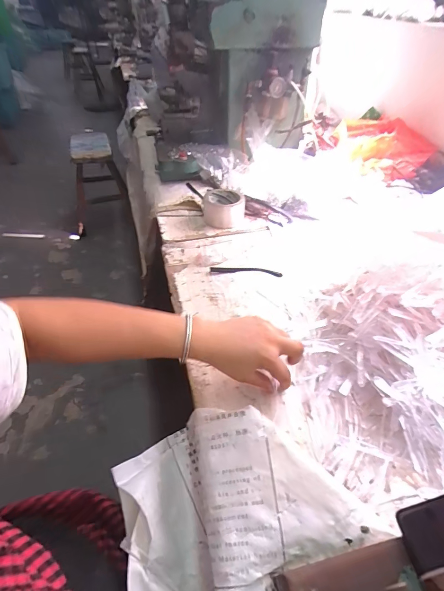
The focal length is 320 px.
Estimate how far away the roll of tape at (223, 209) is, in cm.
82.4
